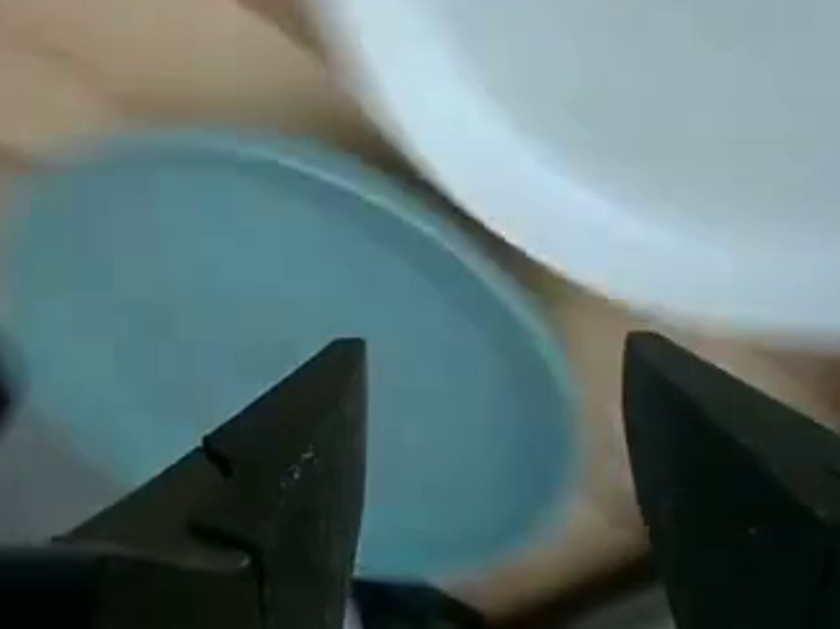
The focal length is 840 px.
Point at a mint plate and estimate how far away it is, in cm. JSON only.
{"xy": [251, 318], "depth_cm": 24.4}
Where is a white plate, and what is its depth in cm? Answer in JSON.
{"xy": [738, 21], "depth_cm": 15.3}
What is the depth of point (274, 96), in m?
0.202
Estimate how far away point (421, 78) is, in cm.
17.1
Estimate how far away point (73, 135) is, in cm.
22.5
